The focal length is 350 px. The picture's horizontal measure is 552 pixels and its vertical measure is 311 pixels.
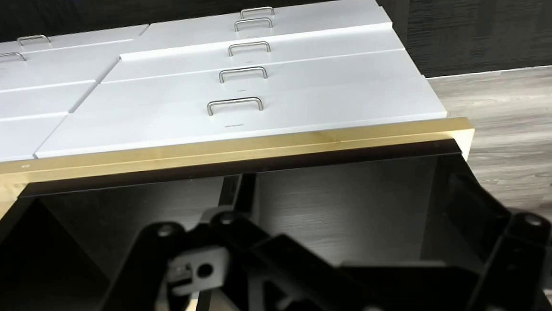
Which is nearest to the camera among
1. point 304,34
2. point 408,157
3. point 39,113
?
point 408,157

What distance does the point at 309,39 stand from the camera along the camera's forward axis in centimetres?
97.6

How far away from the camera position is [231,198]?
563 millimetres

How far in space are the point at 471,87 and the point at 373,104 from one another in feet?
3.72

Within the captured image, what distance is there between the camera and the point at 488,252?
0.416 feet

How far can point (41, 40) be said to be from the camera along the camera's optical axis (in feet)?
4.18

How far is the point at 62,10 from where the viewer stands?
4.552ft

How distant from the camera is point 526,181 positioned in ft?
6.21

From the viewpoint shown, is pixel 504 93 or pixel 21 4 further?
pixel 504 93

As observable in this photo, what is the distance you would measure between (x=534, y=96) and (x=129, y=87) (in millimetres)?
1701

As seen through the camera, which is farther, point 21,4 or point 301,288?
point 21,4

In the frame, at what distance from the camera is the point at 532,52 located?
4.680ft

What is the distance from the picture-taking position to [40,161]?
0.68m

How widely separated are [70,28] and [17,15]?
19.4 cm

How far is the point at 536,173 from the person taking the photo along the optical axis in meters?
1.86

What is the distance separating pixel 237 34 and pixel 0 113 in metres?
0.64

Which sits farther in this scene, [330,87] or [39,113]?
[39,113]

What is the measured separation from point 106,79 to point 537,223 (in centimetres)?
100.6

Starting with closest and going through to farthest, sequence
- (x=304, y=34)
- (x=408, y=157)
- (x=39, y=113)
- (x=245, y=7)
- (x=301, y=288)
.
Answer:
(x=301, y=288) → (x=408, y=157) → (x=39, y=113) → (x=304, y=34) → (x=245, y=7)

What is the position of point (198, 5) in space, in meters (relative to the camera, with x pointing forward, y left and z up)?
(1.358, 0.300, 0.579)

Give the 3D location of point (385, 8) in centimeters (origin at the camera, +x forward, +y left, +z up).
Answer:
(133.6, -42.4, 57.1)

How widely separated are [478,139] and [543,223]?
73.44 inches

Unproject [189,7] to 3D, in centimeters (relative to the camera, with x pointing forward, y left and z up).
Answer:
(136.5, 33.4, 57.4)
